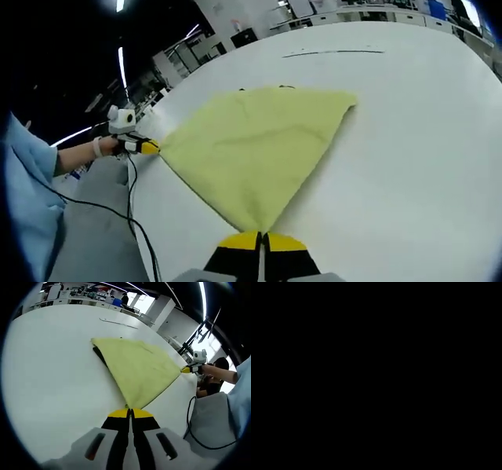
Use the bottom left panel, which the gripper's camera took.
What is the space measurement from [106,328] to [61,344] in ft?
0.700

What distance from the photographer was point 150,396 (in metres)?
0.164

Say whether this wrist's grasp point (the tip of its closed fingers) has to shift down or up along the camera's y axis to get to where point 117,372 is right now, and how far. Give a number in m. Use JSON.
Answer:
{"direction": "up", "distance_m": 0.054}

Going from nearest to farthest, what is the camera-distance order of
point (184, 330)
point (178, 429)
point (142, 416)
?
1. point (142, 416)
2. point (178, 429)
3. point (184, 330)

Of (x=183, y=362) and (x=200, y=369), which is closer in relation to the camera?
(x=200, y=369)

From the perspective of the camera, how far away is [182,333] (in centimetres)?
361.1

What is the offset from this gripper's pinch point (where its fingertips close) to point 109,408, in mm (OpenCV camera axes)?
(-28, 2, -10)

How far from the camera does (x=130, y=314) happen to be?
91.64 inches

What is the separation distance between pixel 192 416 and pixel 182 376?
0.673 feet

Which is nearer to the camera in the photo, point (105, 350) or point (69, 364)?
point (69, 364)

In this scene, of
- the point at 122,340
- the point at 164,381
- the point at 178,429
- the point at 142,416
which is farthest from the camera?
the point at 122,340

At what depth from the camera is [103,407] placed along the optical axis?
112mm

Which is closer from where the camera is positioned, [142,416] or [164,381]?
[142,416]

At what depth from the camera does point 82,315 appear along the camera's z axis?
0.311 meters

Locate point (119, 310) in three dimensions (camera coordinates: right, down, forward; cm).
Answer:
(-30.3, -186.6, 190.5)

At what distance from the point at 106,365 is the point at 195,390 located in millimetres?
465

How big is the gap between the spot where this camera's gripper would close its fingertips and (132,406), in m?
0.010

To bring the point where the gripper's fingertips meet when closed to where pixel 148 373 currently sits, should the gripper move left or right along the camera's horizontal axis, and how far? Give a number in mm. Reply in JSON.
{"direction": "right", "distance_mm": 50}

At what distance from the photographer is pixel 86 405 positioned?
0.101m

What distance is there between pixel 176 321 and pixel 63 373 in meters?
5.598

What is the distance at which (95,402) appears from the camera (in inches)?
4.35

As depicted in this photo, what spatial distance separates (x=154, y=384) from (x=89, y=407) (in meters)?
0.150

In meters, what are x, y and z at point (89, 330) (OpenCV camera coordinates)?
(-0.136, -0.147, 0.229)

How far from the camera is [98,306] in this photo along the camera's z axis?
149.0 centimetres

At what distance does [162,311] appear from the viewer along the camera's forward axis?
3.042 m

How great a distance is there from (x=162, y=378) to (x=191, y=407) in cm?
16.8

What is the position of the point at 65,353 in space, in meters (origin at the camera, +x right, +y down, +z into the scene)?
(-0.136, -0.044, 0.132)
